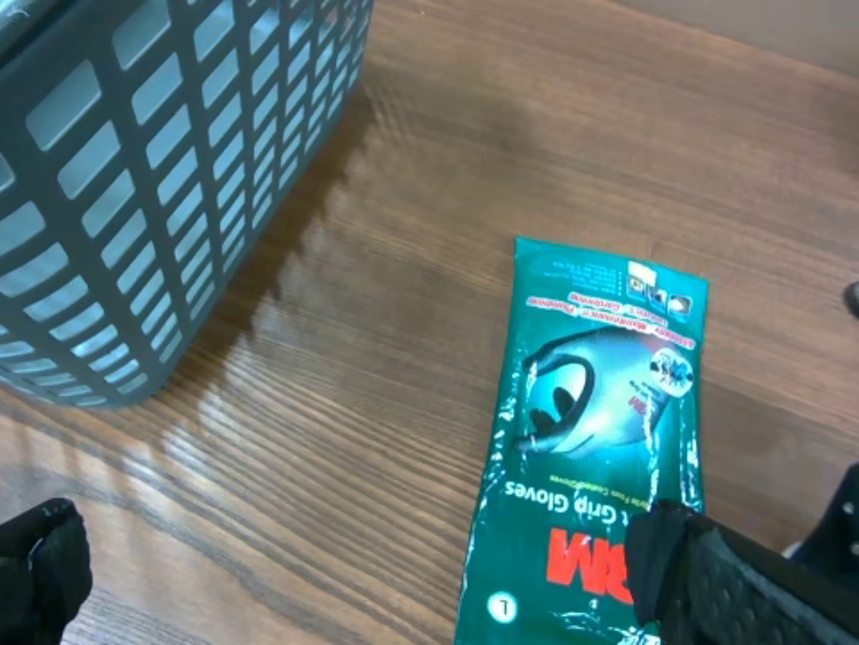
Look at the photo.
Q1. Does the teal packet near [593, 447] appear on the left or right relative to the tool tip? Answer in JSON.
A1. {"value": "right"}

Q2. Teleop check — nudging the hand 47cm forward, would it still be short of the teal packet near [593, 447]? Answer in JSON.
A2. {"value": false}

